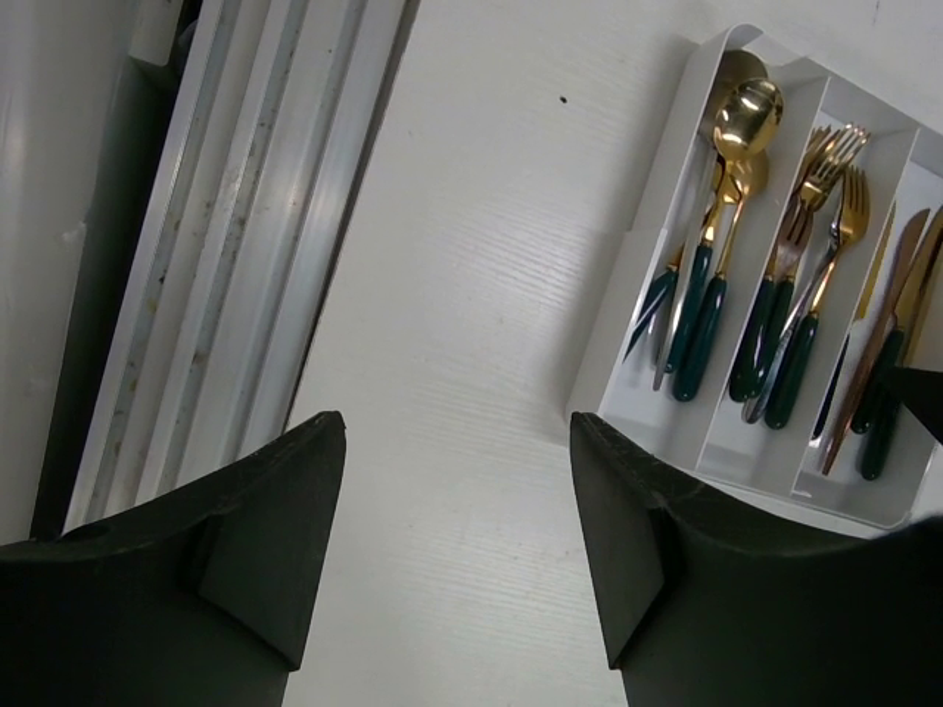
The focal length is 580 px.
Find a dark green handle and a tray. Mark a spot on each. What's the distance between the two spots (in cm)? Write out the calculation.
Dark green handle: at (688, 376), depth ≈ 37.4 cm
Tray: at (699, 435), depth ≈ 36.8 cm
Offset across the image ≈ 3.8 cm
Depth offset = 37.4 - 36.8 = 0.6 cm
Total distance = √(offset across the image² + depth offset²) = √(3.8² + 0.6²) = 3.8 cm
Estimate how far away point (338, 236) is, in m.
0.33
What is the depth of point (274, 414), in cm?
33.4
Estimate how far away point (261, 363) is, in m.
0.33
